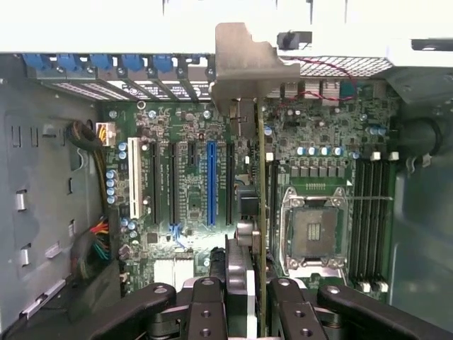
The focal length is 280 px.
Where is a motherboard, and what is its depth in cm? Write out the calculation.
Location: (182, 164)
Edge pixels: (107, 183), (393, 191)
Size in pixels = √((393 - 107)² + (191 - 183)²) = 286 px
Real size ≈ 31.6 cm
Distance = focal length · real size / size in pixels = 280 · 31.6 / 286 = 30.9 cm
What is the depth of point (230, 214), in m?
0.307
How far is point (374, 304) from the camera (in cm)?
8.9
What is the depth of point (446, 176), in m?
0.240
